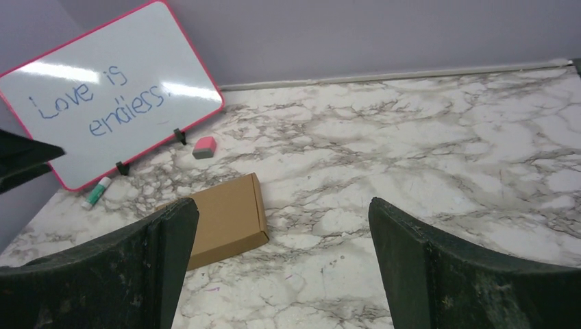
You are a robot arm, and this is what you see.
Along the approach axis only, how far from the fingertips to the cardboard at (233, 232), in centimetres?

14.2 centimetres in the pointing direction.

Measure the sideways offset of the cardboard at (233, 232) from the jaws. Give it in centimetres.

It comes to 8.9 centimetres left.

